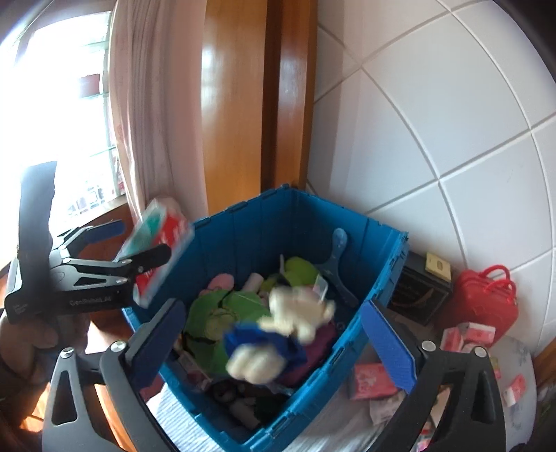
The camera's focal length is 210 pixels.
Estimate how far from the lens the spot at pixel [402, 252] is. 16.6 in
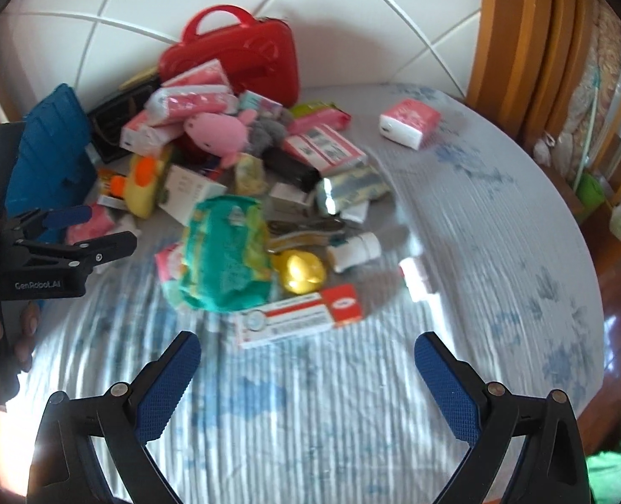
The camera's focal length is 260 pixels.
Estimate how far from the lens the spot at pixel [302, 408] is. 9.2 in
